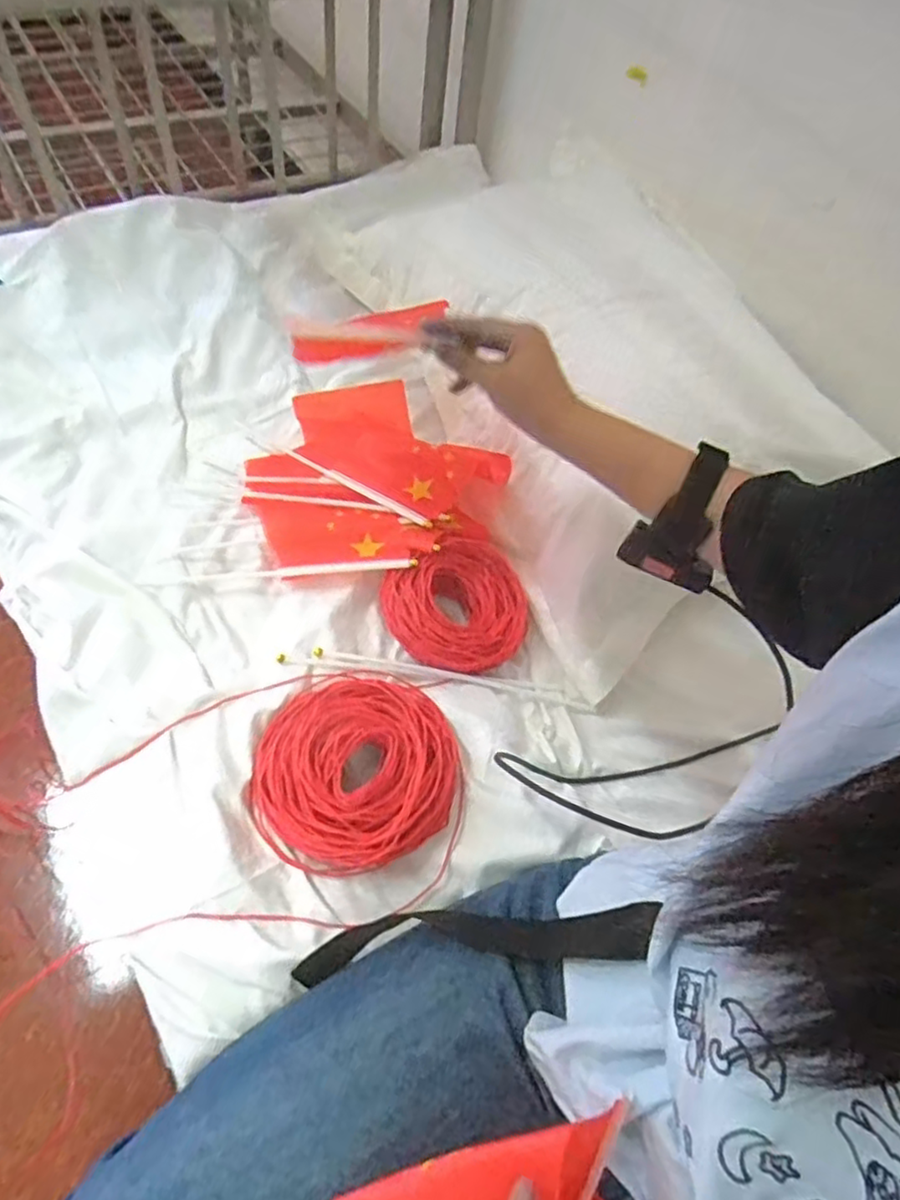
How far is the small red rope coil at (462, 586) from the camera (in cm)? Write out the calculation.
Edges: (379, 604), (529, 605)
Actual size: about 14.8 cm
Apparent size = sqrt((529 - 379)^2 + (605 - 604)^2) = 150 px
Focal length: about 670 px
Depth = focal length * actual size / apparent size = 670 * 14.8 / 150 = 66.1 cm
